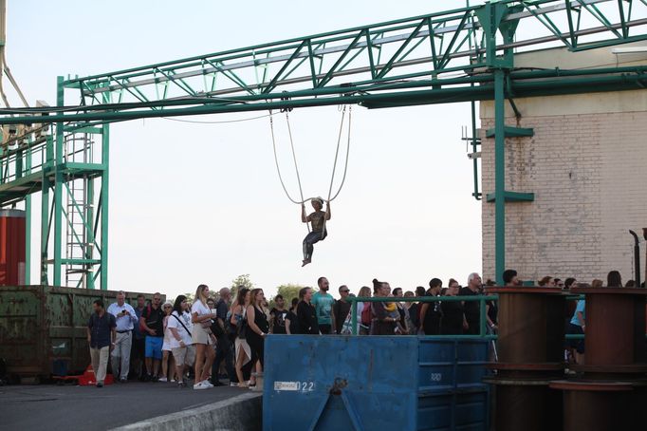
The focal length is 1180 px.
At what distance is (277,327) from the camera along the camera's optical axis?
68.5 feet

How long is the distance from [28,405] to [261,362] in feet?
12.8

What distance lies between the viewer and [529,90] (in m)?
26.2

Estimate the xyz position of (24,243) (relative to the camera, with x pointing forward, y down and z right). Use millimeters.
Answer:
(39250, 931, -9962)

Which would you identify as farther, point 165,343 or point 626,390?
point 165,343

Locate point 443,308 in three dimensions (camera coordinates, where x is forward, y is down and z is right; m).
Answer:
(17.27, 1.35, 1.76)

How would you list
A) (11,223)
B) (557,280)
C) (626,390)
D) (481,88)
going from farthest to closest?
(11,223), (481,88), (557,280), (626,390)

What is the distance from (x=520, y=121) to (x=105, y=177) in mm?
16633

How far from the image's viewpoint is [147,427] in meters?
12.0

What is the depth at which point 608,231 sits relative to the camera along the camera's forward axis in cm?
2645

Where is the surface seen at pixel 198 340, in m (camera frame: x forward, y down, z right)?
(19.58, 2.07, -2.07)

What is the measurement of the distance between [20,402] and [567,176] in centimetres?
1439

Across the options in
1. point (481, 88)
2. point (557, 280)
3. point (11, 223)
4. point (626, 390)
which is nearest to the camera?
point (626, 390)

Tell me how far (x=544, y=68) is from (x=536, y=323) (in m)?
13.5

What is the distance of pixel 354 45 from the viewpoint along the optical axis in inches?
1014

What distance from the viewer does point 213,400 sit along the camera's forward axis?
53.6ft

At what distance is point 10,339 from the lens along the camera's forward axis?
22.9 meters

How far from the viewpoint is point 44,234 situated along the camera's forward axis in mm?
41125

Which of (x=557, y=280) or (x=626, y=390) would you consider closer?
(x=626, y=390)

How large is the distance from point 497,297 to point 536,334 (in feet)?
3.68

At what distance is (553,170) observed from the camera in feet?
89.2

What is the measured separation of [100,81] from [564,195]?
13.2m

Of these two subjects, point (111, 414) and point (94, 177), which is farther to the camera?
point (94, 177)
